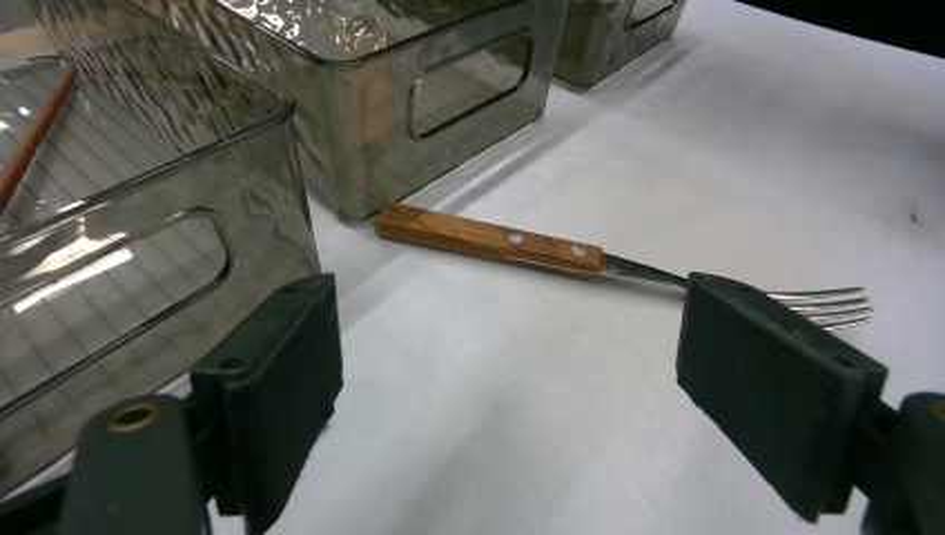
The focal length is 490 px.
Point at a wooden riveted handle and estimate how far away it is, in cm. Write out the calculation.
Position in the image: (411, 226)
Opposite edges: (377, 218), (600, 263)
Size in the image = √((600 - 377)² + (263 - 218)²) = 227 px
True size ≈ 9.7 cm
Distance = focal length · true size / size in the image = 490 · 9.7 / 227 = 20.9 cm
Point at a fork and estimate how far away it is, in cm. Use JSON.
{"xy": [839, 308], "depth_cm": 21.1}
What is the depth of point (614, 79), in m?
0.340
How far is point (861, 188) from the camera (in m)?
0.277
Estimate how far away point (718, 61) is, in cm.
37.9
